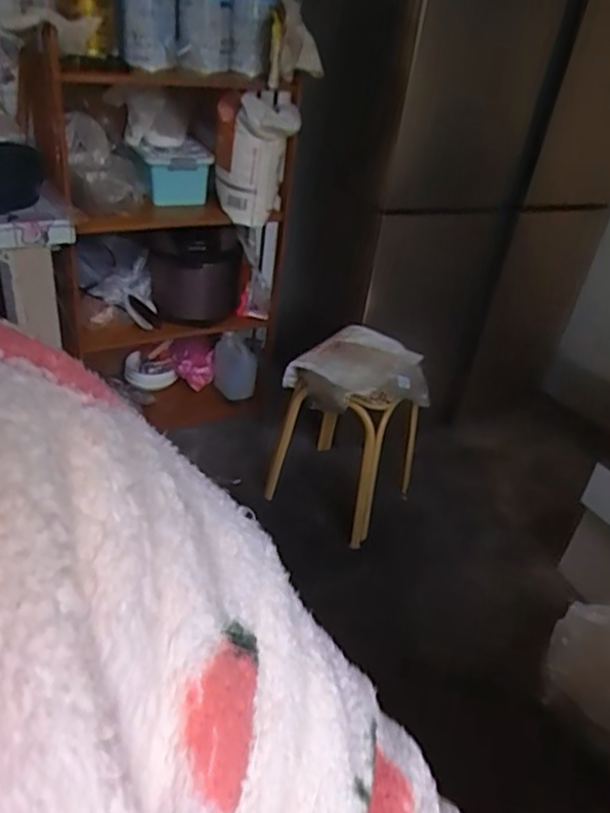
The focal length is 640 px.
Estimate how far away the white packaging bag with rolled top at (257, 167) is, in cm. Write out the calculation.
Endpoints: (270, 91), (234, 224)
Real size ≈ 34.6 cm
Size in the image = √((270 − 234)² + (224 − 91)²) = 138 px
Depth = focal length × real size / size in the image = 640 × 34.6 / 138 = 160.5 cm
